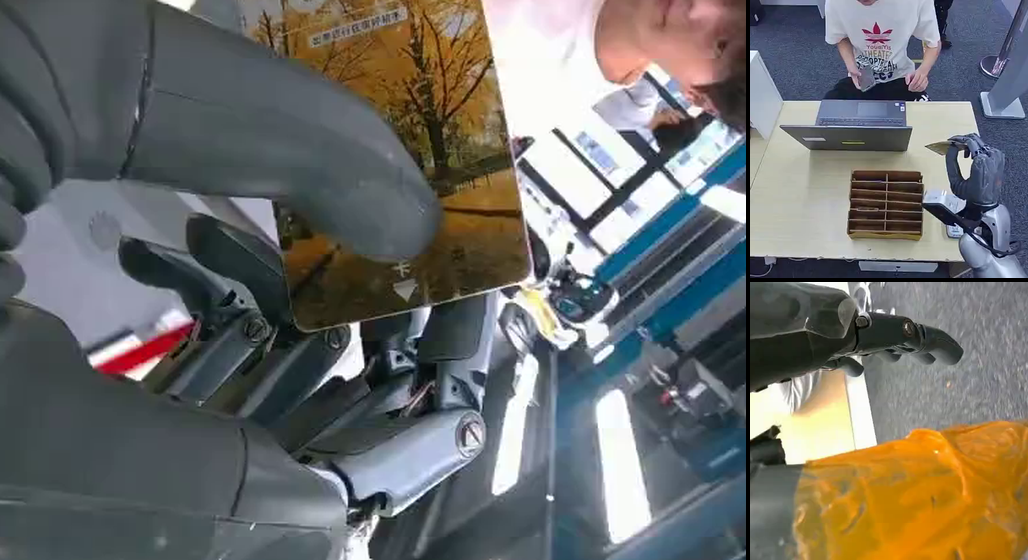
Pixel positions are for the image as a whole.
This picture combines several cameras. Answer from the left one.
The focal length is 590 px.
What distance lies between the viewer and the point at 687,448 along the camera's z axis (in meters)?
2.002

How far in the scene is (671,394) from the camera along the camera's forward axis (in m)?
2.027

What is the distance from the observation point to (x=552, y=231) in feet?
6.291

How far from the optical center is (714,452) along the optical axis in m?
1.957

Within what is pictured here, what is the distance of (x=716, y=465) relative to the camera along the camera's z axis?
1956 millimetres

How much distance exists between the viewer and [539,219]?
74.91 inches

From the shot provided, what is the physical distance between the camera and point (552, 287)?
2.022m
